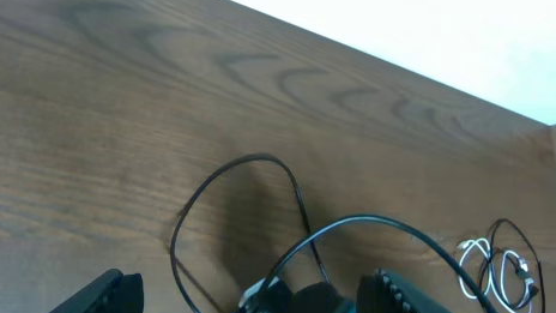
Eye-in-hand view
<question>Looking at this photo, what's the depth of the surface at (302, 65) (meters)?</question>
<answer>0.605 meters</answer>
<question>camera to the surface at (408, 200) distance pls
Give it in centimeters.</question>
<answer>66.2 centimeters</answer>
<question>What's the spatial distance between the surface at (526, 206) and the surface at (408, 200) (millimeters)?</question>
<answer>369 millimeters</answer>
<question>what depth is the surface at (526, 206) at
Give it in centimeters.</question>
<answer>85.7 centimeters</answer>
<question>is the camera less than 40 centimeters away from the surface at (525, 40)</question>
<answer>no</answer>
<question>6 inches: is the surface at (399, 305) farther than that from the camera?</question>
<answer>no</answer>
